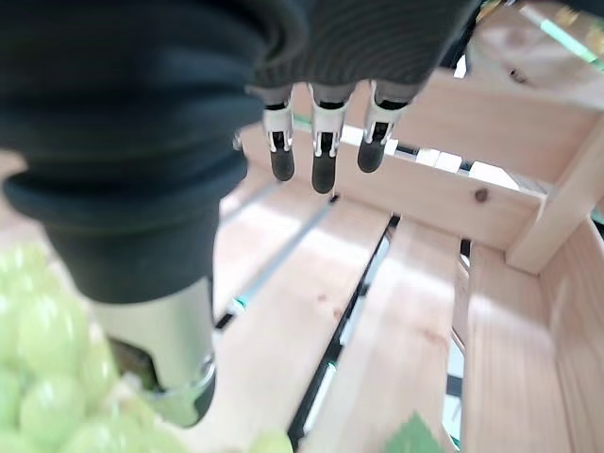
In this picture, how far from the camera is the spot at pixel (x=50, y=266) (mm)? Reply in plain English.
Around 190 millimeters.
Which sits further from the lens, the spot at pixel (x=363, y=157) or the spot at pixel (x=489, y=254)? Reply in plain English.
My answer is the spot at pixel (x=489, y=254).
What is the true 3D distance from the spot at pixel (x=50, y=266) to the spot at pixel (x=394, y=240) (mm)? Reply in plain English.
approx 278 millimeters
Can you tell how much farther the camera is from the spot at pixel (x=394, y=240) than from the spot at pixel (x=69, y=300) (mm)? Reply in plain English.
136 millimeters.
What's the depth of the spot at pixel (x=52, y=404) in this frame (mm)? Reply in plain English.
That's 127 millimeters.
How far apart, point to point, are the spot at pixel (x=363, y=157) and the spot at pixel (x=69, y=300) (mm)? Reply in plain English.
179 millimeters or so.
